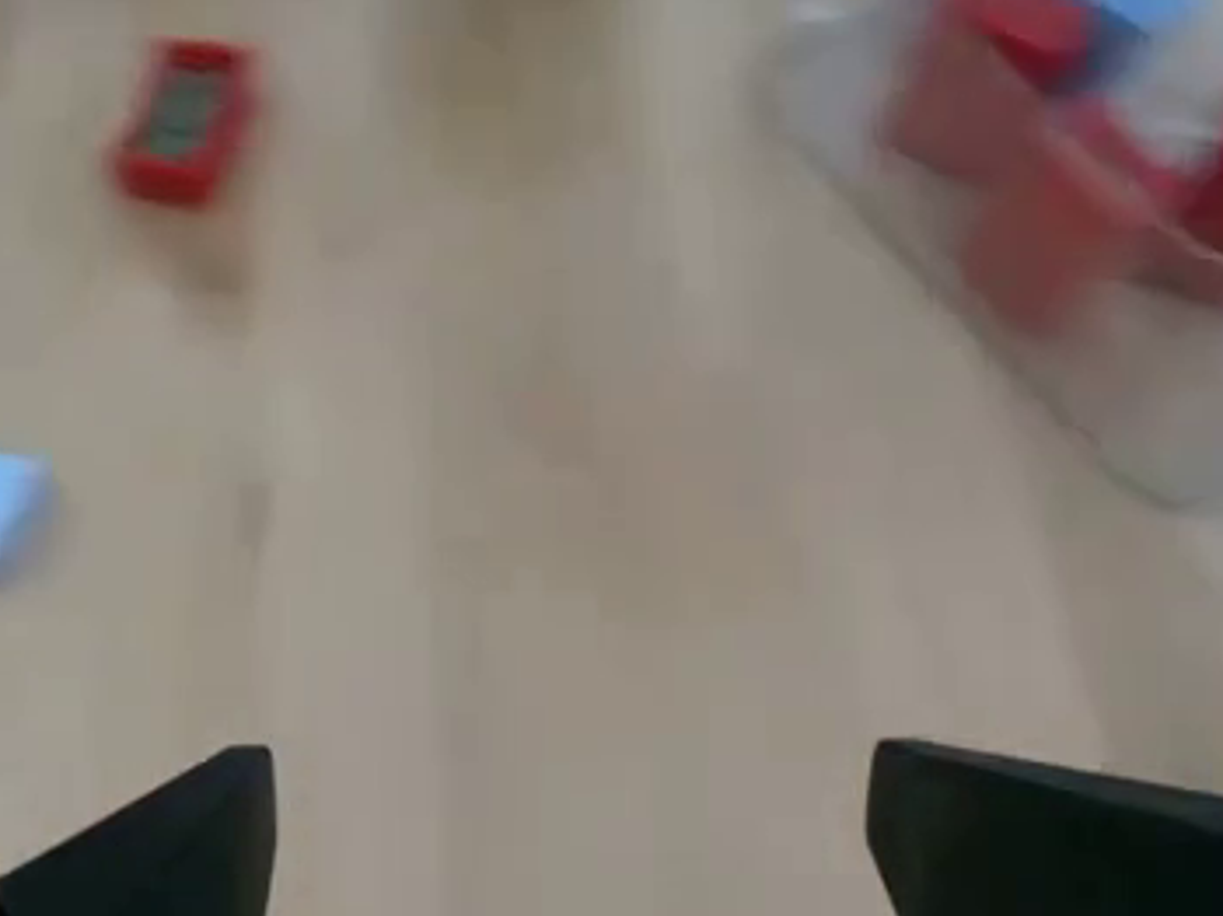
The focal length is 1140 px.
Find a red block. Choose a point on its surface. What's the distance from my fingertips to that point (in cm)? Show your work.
Where the fingertips would meet: pixel (595, 801), depth ~ 10.9 cm
Red block: pixel (162, 176), depth ~ 38.3 cm
Forward = object depth - fingertip depth = 38.3 - 10.9 = 27.4 cm
Right of the fingertips ~ -12.0 cm
Down from the fingertips ~ -16.4 cm
Distance = sqrt(forward**2 + right**2 + down**2) = sqrt(27.4**2 + (-12.0)**2 + (-16.4)**2) = 34.1 cm
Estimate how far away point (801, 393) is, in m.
0.369
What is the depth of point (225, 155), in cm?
39.4
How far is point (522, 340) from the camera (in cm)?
37.3
